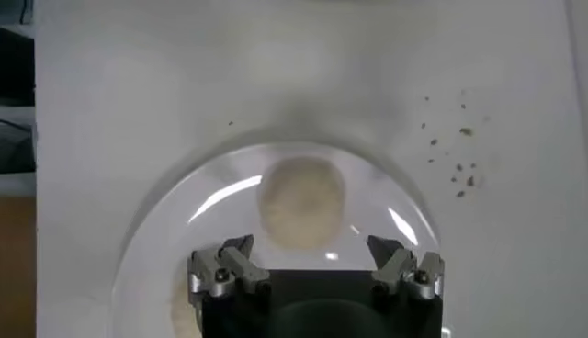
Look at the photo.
[INFO] the point at (x=62, y=60) depth value: 11.9 inches
[INFO] the point at (x=282, y=284) depth: 6.2 inches
[INFO] point-to-point distance the point at (x=80, y=102)–the point at (x=82, y=162): 2.4 inches
[INFO] 3D dist the point at (x=508, y=298) to the point at (x=480, y=224): 3.4 inches
[INFO] measured depth of the point at (x=508, y=298): 12.9 inches
[INFO] distance from the point at (x=567, y=210) to the point at (x=282, y=284): 14.3 inches
[INFO] the point at (x=82, y=162) distance from viewpoint: 11.6 inches
